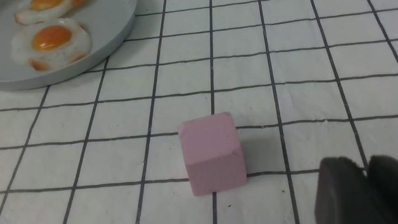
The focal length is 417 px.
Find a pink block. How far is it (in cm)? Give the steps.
Location: (212, 151)
Edge pixels: (203, 116), (222, 191)
Span in pixels = sqrt((222 - 203)^2 + (191 - 116)^2) = 77 px
Actual span: about 4.8 cm
Depth = focal length * actual span / span in pixels = 417 * 4.8 / 77 = 26.0 cm
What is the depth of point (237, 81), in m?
0.336
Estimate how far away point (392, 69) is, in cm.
31.7
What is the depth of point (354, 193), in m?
0.093
